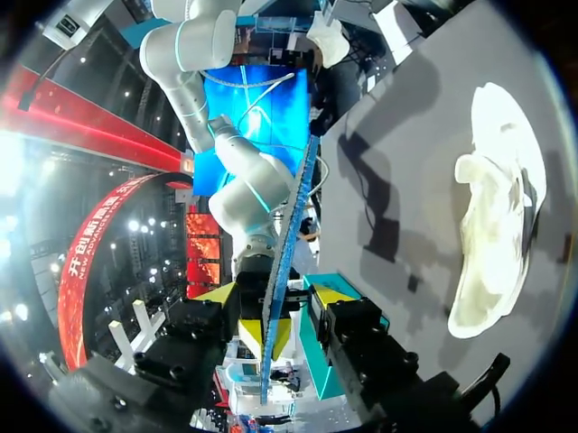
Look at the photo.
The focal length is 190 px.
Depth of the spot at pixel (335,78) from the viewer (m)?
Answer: 2.269
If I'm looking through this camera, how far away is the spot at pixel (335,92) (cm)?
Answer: 235.8
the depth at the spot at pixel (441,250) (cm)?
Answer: 24.1
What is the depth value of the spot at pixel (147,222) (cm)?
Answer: 492.4
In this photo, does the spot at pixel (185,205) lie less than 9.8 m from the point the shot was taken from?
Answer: yes
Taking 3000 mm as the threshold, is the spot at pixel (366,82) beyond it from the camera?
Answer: no
